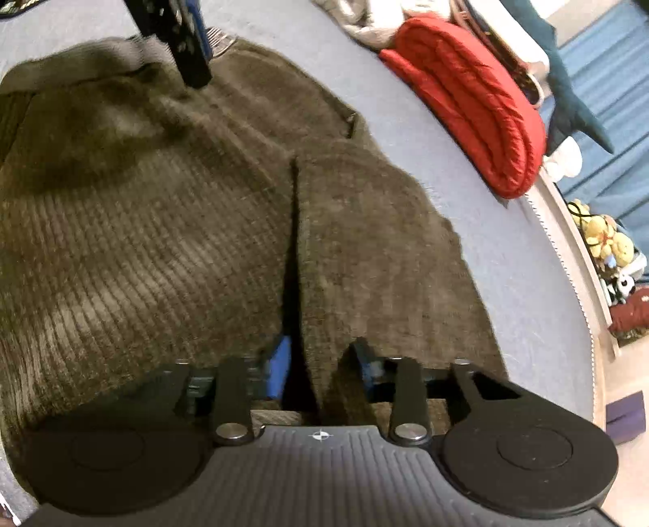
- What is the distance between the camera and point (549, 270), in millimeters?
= 824
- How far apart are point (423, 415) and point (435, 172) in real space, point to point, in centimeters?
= 54.7
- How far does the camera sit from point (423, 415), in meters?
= 0.063
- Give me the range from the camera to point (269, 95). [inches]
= 11.4
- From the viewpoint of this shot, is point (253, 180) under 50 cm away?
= yep
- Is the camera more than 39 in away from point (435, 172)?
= nope
